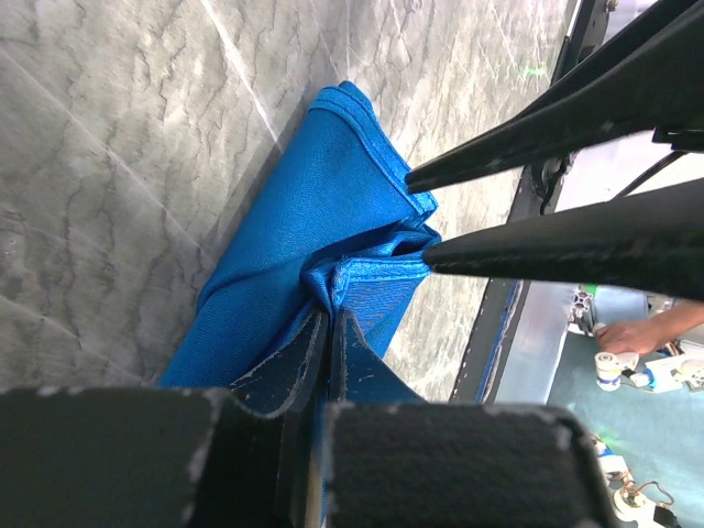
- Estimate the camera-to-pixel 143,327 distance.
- From the viewpoint of this photo, pixel 143,327 is 10.6cm away.
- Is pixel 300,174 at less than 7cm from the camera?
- Nope.
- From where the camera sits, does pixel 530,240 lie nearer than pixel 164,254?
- Yep.
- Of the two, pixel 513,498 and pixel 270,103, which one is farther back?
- Of pixel 513,498 and pixel 270,103, the one with the larger depth is pixel 270,103.
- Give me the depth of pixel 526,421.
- Looking through the camera, pixel 526,421 is about 3.2cm away.
